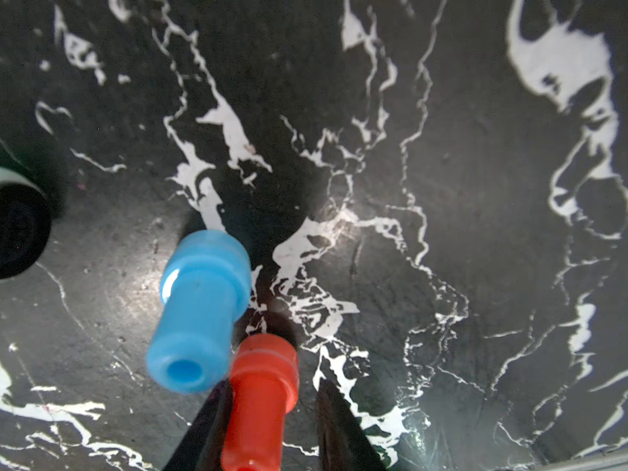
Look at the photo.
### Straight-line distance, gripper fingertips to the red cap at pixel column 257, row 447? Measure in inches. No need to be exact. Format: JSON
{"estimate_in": 1}

